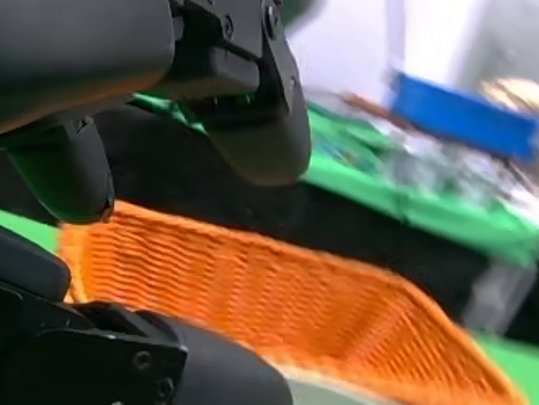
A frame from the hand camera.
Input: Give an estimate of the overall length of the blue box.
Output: 9.5 inches
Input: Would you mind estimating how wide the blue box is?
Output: 3.1 inches
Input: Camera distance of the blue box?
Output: 42.4 inches
